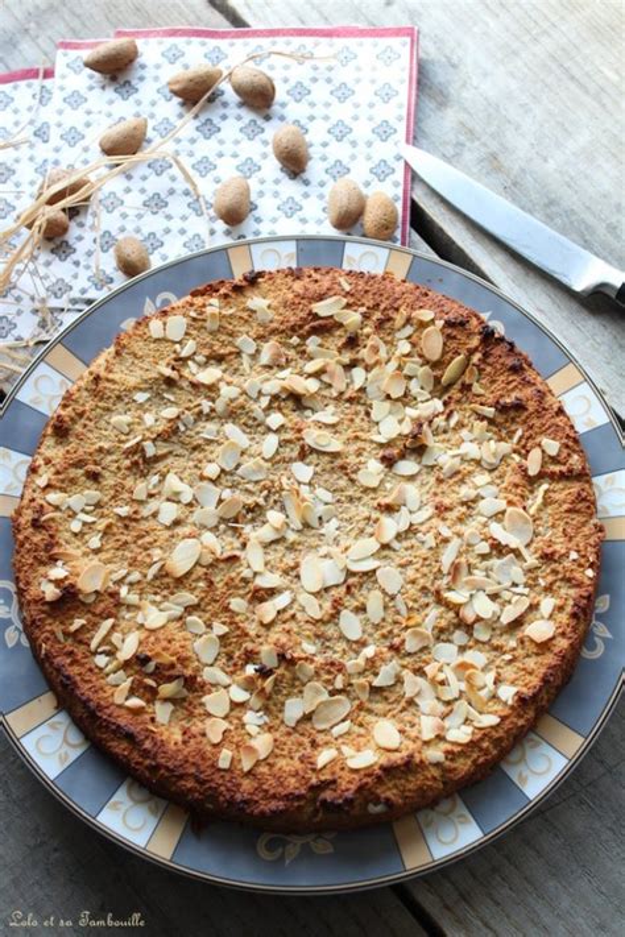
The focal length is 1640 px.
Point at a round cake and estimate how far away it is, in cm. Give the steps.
Location: (307, 550)
Edge pixels: (23, 601), (592, 494)
Apparent span = sqrt((592 - 23)**2 + (601 - 494)**2) = 579 px
Actual span ~ 24.5 cm
Depth = focal length * actual span / apparent span = 1640 * 24.5 / 579 = 69.4 cm
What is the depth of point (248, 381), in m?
0.720
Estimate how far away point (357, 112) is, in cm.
81.8
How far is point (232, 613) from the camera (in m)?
0.686
